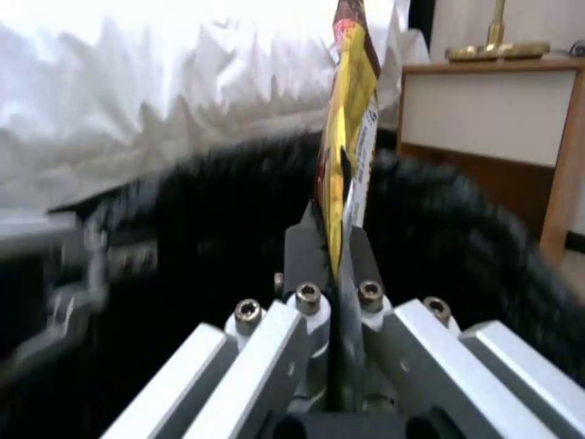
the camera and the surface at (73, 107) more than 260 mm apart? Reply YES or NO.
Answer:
YES.
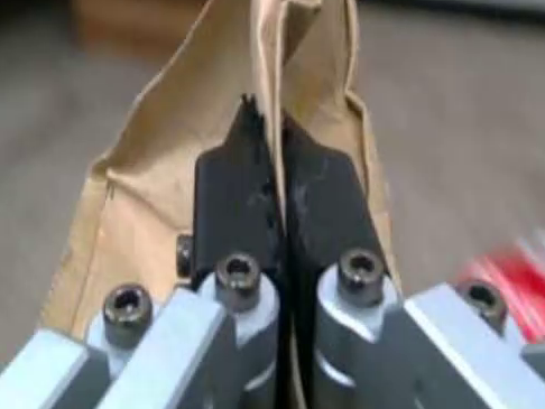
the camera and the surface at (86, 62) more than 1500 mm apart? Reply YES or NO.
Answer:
NO.
